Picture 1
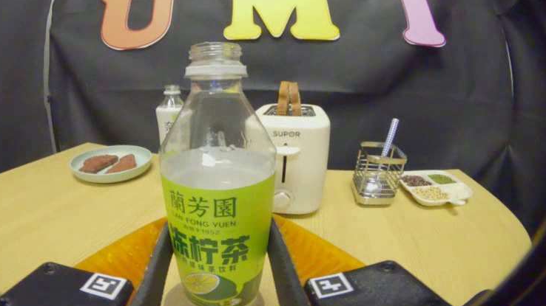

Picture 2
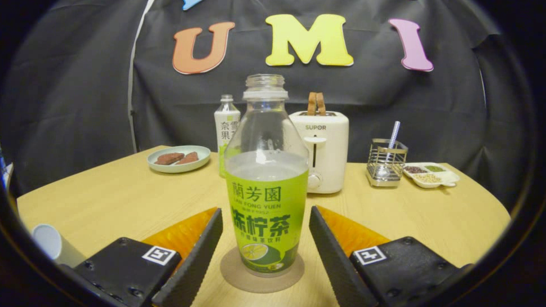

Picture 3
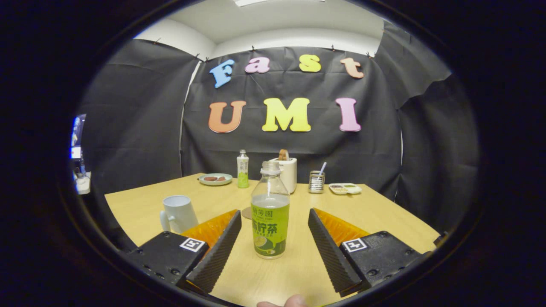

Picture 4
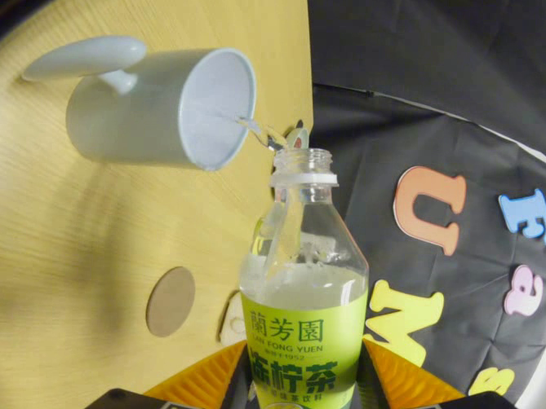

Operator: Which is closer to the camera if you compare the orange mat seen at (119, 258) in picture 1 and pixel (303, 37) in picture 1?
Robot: orange mat seen at (119, 258) in picture 1
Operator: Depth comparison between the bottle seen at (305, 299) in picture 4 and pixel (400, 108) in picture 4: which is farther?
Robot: pixel (400, 108) in picture 4
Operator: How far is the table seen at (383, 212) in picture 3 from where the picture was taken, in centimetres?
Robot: 30.8
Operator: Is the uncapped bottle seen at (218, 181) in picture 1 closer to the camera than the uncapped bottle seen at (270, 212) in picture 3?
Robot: yep
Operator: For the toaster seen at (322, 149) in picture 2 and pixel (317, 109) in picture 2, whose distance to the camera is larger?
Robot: pixel (317, 109) in picture 2
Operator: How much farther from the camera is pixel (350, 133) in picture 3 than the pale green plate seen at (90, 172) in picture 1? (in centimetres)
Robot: 39.4
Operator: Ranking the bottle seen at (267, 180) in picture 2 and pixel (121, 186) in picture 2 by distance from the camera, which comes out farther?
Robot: pixel (121, 186) in picture 2
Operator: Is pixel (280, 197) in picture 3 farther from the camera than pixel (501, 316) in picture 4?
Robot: nope
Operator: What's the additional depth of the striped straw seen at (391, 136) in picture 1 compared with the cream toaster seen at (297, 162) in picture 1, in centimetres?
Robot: 8.7
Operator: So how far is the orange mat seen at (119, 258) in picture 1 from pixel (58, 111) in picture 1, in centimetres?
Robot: 92.4
